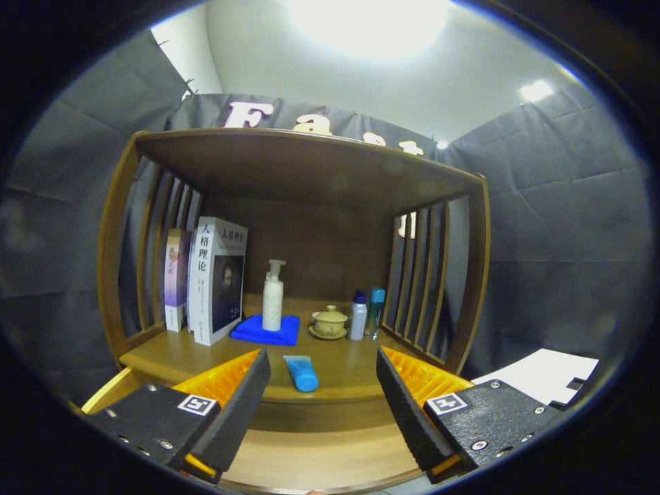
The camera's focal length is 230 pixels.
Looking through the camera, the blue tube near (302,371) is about 0.266 meters away.
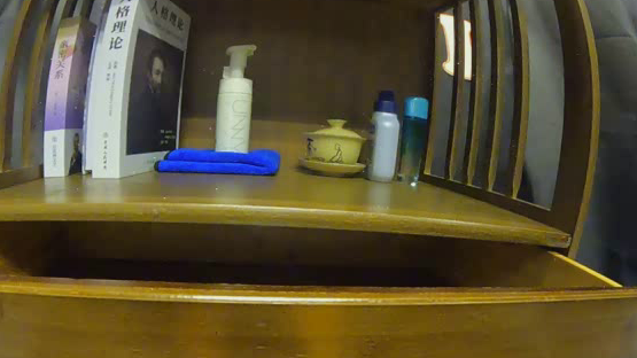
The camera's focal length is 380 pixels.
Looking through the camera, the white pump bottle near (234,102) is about 0.466 meters away.
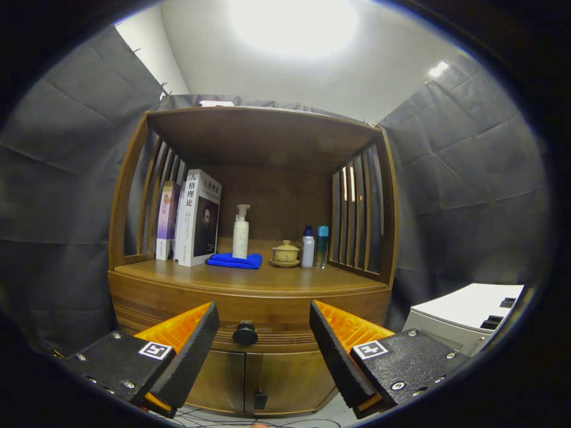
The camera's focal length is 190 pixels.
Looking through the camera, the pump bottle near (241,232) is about 0.534 meters away.
